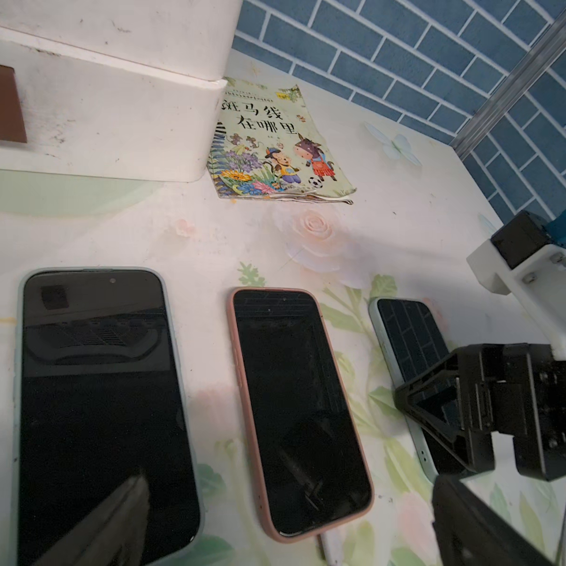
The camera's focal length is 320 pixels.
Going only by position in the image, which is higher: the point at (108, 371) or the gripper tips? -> the point at (108, 371)
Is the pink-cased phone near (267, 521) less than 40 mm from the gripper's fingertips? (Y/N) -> N
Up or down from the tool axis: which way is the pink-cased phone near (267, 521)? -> down
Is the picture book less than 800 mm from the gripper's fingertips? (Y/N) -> Y
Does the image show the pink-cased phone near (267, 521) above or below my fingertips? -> below
